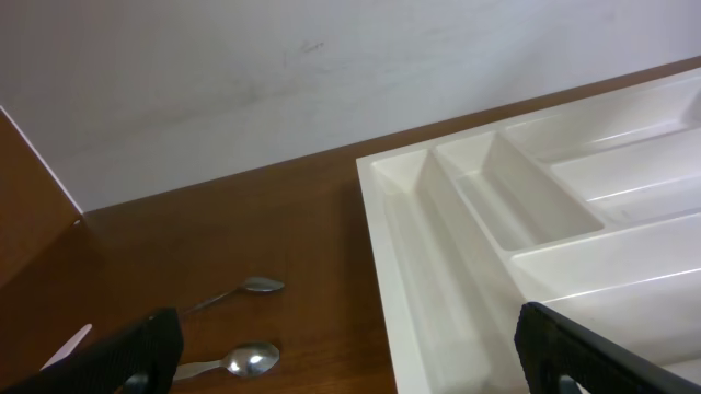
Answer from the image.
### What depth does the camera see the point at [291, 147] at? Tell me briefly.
23.9 in.

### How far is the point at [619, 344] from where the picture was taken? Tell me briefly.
9.1 in, roughly.

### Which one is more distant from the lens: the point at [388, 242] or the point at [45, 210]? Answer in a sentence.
It would be the point at [45, 210].

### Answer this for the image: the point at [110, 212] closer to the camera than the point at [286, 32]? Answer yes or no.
No.

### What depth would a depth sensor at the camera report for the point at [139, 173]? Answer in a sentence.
I'd estimate 24.2 in.

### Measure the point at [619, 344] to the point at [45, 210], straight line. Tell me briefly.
Just about 30.7 in.

